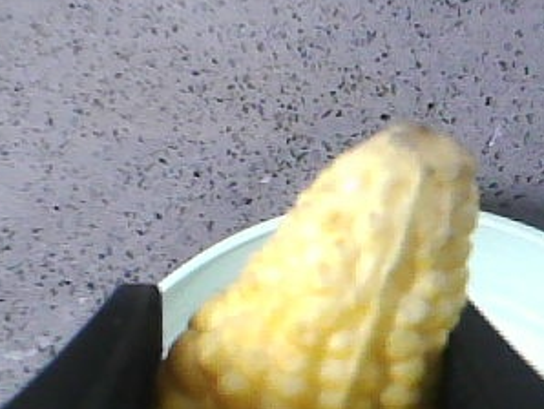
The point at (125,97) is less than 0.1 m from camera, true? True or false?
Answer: False.
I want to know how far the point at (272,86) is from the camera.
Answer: Roughly 0.266 m.
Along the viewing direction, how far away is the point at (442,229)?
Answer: That's 0.095 m.
